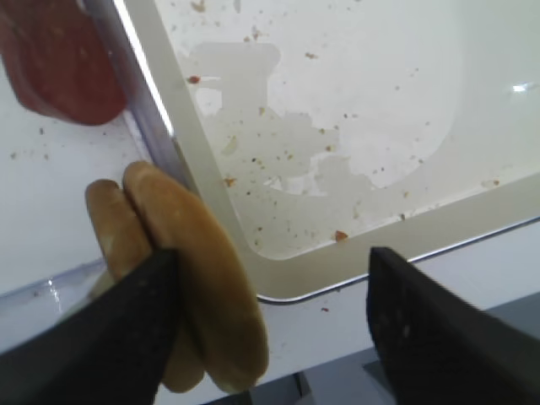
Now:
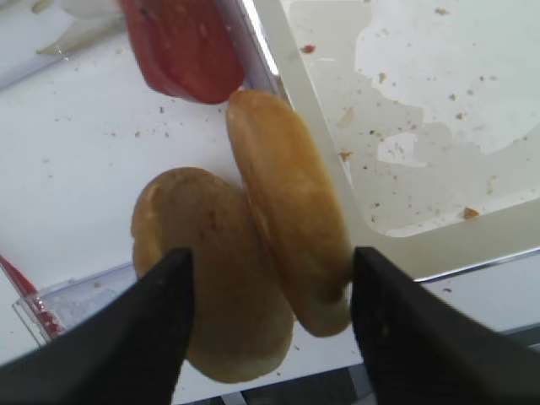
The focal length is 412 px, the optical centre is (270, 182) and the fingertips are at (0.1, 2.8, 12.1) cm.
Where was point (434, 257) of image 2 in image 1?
[307, 278]
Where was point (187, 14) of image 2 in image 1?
[65, 37]
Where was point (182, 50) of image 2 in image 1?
[58, 71]
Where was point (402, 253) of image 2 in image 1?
[280, 274]
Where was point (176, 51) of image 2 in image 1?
[49, 70]
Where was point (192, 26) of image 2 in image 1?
[71, 49]
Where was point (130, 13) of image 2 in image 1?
[1, 32]
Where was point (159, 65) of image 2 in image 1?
[29, 83]
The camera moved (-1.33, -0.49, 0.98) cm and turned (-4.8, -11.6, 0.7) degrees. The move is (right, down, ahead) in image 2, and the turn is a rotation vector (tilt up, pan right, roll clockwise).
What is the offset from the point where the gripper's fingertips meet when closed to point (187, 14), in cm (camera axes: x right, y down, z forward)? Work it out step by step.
Match in image 1: (65, 37)
Lens distortion: small
Corrected for the turn = (65, 37) rotated by (4.8, 11.6, -0.7) degrees = (154, 12)
Parallax in x = 154 - 187 = -33 px
Pixels from centre = 154 - 270 = -116 px
Depth = (focal length · move right - pixels from centre · move ahead) / parallax = (412 · (-1.33) - (-116) · 0.98) / (-33) = (-547.96 - (-113.68)) / (-33) = -434.28 / (-33) = 13.2 cm
Right of the camera = (x - centre x) · depth / focal length = (187 - 270) · 13.2 / 412 = -2.7 cm
Down from the camera = (y - centre y) · depth / focal length = (14 - 182) · 13.2 / 412 = -5.4 cm
Offset = (right, down, depth) - fingertips = (-2.7, -5.4, 13.2) - (0.1, 2.8, 12.1) = (-2.8, -8.2, 1.1) cm
Would the fingertips close on that exact spot? no
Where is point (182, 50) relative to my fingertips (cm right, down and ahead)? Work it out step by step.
Match in image 1: (58, 71)
Lens distortion: small
Corrected for the turn = (58, 71) rotated by (4.8, 11.6, -0.7) degrees = (150, 45)
Parallax in x = 150 - 182 = -32 px
Pixels from centre = 150 - 270 = -120 px
Depth = (focal length · move right - pixels from centre · move ahead) / parallax = (412 · (-1.33) - (-120) · 0.98) / (-32) = (-547.96 - (-117.6)) / (-32) = -430.36 / (-32) = 13.4 cm
Right of the camera = (x - centre x) · depth / focal length = (182 - 270) · 13.4 / 412 = -2.9 cm
Down from the camera = (y - centre y) · depth / focal length = (50 - 182) · 13.4 / 412 = -4.3 cm
Offset = (right, down, depth) - fingertips = (-2.9, -4.3, 13.4) - (0.1, 2.8, 12.1) = (-3.0, -7.1, 1.3) cm
Would the fingertips close on that exact spot? no
